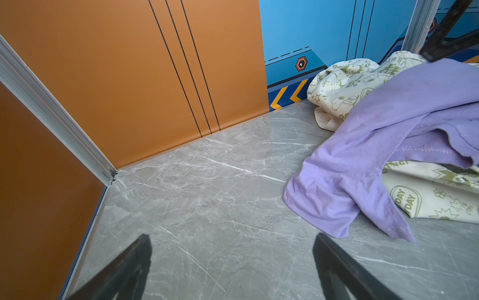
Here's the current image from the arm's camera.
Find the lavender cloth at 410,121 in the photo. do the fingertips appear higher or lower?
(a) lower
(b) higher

(a)

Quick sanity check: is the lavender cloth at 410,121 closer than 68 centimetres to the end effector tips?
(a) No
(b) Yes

(b)

